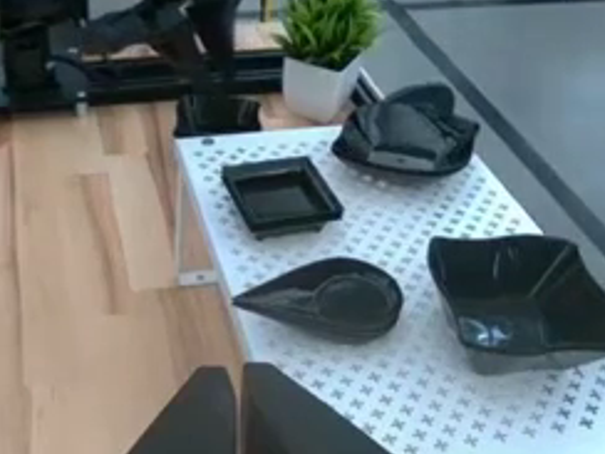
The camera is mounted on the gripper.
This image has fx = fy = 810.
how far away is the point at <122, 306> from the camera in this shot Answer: 644 mm.
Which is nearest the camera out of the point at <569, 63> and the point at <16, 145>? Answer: The point at <16, 145>.
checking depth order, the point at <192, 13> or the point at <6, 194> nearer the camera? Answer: The point at <192, 13>.
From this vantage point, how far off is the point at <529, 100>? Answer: 2878 mm.
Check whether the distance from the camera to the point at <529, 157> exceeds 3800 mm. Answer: No.
